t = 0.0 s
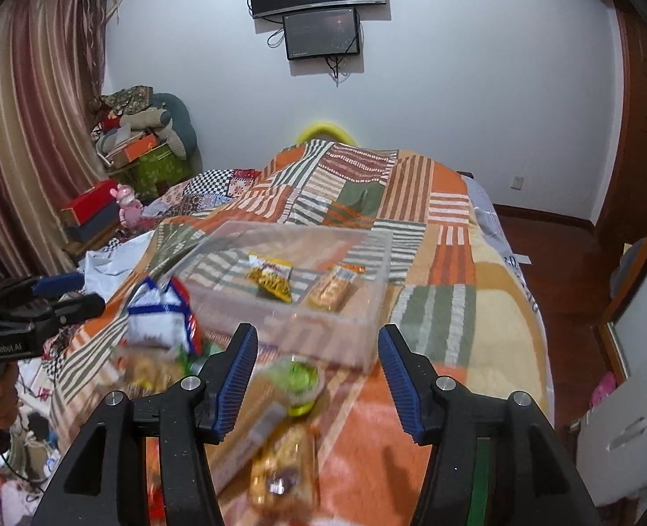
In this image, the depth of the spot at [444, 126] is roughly 133.4 centimeters.
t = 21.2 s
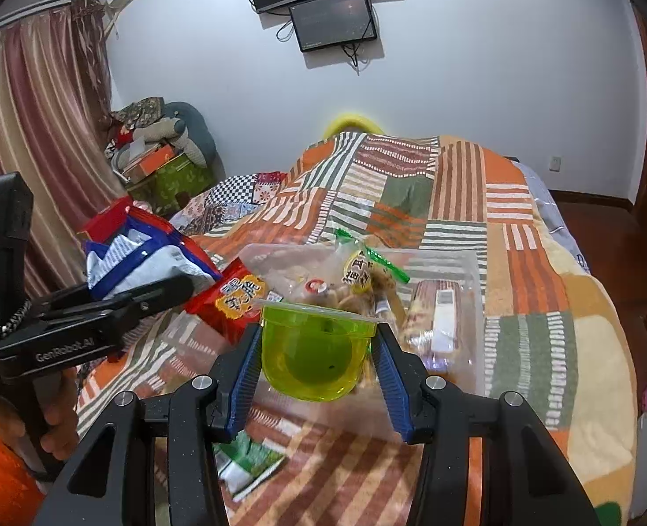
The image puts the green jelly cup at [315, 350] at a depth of 10.9 centimeters.
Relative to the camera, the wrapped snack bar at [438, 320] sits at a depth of 17.1 centimeters.
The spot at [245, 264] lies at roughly 31.4 centimeters from the camera.
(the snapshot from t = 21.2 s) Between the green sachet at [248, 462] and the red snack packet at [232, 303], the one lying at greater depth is the red snack packet.
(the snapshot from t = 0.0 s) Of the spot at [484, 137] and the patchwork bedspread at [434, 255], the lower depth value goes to the patchwork bedspread at [434, 255].
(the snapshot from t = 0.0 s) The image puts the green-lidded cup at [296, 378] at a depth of 22.3 centimeters.
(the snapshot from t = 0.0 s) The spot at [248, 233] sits 42.5 centimeters from the camera.
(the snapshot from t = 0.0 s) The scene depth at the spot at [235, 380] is 8.2 centimeters.
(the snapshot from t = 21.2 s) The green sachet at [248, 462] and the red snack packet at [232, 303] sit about 14.9 centimeters from each other.
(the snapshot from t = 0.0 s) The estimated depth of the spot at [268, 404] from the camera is 16.6 centimeters.
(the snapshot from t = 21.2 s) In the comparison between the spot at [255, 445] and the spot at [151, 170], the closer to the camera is the spot at [255, 445].
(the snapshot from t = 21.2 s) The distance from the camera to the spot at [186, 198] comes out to 120.7 centimeters.
